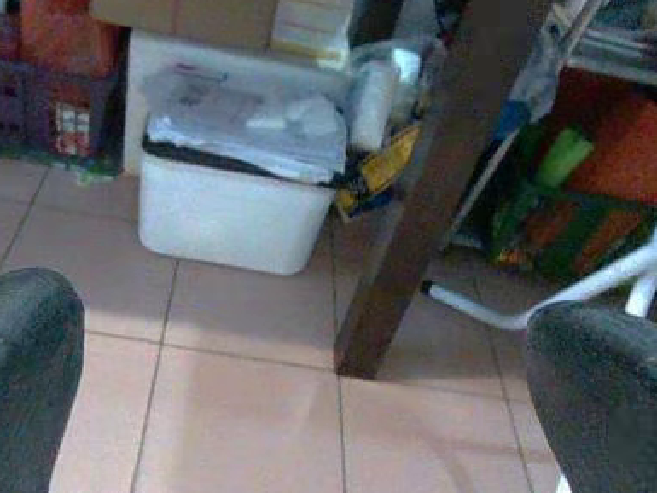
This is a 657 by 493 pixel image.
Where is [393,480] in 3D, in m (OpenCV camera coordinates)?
(0.088, 0.322, 0.955)

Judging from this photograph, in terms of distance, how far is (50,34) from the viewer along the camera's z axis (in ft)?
3.806

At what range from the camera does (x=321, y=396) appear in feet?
3.363

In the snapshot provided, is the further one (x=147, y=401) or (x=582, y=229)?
(x=582, y=229)

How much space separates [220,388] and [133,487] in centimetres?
19.5

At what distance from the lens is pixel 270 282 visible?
1.177m

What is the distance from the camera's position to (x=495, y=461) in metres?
1.023

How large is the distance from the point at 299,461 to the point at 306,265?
369 mm

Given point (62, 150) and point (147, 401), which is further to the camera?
point (62, 150)

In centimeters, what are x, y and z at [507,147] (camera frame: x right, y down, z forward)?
(29.8, -16.5, 120.7)

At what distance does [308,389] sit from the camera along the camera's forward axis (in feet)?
3.376

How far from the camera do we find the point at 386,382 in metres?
1.077

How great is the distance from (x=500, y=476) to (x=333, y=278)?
0.422m

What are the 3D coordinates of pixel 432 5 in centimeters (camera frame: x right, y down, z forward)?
(19.3, -45.1, 134.4)

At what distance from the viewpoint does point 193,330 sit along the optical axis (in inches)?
41.57

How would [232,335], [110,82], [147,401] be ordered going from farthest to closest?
[110,82] → [232,335] → [147,401]

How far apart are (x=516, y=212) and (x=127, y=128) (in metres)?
0.703

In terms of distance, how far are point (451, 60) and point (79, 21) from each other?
26.92 inches

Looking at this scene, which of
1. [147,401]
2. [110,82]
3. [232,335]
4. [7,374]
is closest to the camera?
[7,374]

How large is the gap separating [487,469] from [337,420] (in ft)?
0.740

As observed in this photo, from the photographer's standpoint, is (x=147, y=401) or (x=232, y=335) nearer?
(x=147, y=401)

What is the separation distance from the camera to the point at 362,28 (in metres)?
1.327

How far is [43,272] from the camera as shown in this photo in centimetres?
9.3
